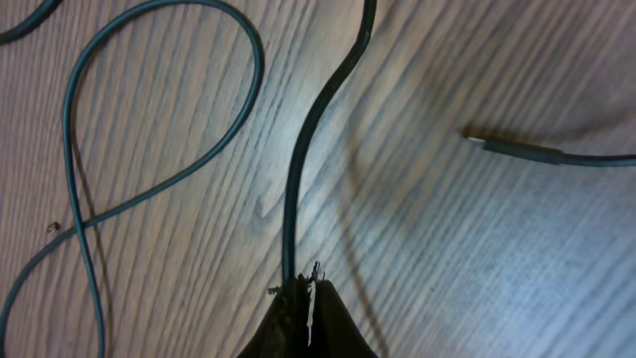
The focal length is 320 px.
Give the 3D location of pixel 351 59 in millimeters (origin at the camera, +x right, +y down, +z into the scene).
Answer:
(17, -55, 151)

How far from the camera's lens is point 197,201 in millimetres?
183

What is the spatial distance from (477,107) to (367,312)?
0.12m

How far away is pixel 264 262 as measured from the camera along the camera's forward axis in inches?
7.20

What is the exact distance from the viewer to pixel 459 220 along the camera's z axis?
15.7 centimetres

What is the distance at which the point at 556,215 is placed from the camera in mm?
148

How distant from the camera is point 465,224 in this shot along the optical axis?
0.514 ft

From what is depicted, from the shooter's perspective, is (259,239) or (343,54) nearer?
(343,54)

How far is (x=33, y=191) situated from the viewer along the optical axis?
20.5 centimetres

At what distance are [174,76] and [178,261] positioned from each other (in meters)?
0.11

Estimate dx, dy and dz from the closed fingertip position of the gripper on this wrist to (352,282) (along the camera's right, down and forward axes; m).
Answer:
(0.020, 0.022, 0.080)

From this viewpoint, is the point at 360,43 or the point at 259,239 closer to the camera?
the point at 360,43

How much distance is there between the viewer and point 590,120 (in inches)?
5.39

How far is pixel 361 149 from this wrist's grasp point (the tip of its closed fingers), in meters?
0.08

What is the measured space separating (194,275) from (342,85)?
0.462ft

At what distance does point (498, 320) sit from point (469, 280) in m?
0.03

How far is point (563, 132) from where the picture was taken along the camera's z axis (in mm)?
140

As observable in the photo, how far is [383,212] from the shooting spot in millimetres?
163

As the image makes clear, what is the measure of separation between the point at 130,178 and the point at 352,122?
13.3 centimetres

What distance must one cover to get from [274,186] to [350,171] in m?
0.04

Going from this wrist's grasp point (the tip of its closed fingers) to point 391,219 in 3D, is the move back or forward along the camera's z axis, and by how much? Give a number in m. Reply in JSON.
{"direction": "forward", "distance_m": 0.069}

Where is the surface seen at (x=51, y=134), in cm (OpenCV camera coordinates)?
(-16.0, -2.6, 19.3)

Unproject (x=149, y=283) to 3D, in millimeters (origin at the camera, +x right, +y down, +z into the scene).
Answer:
(-105, 67, 202)

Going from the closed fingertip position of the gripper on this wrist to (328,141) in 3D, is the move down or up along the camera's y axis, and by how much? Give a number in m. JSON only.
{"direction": "up", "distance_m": 0.053}

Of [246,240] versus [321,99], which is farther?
[246,240]
